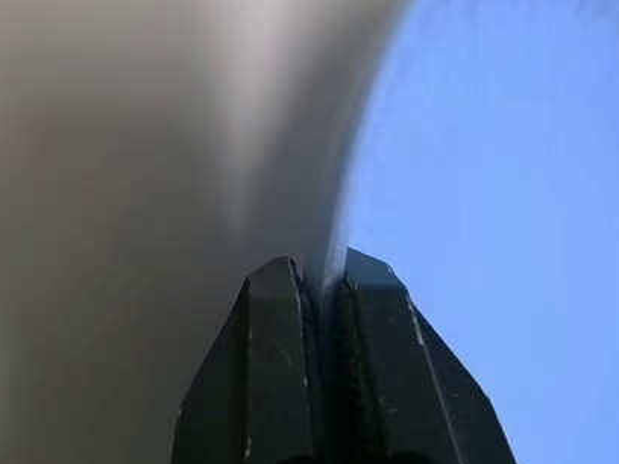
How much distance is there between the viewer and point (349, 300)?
79 mm

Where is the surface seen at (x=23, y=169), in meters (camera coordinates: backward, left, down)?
(-0.086, 0.043, -0.010)

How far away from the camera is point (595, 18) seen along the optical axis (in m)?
0.159

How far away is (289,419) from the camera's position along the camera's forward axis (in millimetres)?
63

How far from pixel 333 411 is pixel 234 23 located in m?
0.084

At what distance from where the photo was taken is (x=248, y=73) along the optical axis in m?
0.124

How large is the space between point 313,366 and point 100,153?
0.053m

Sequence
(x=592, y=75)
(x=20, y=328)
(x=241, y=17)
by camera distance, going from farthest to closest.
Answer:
(x=592, y=75) → (x=241, y=17) → (x=20, y=328)

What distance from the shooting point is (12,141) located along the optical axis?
86mm

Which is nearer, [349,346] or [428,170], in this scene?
[349,346]

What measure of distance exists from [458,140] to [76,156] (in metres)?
0.083

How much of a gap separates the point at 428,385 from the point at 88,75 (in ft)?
0.238

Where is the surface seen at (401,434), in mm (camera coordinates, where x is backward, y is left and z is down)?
(-63, -9, 21)

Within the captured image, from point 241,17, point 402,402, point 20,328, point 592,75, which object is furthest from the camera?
point 592,75

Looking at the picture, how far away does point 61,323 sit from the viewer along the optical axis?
0.294 feet

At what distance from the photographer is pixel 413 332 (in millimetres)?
74

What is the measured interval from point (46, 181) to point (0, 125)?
0.011 metres

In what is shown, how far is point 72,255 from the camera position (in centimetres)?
9.1

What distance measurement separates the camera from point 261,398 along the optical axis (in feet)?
0.210

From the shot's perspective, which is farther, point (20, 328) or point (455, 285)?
point (455, 285)

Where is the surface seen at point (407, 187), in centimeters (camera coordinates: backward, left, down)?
(-12.6, -2.0, -0.9)

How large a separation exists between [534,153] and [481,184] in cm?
2.4

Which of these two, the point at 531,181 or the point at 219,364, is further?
the point at 531,181
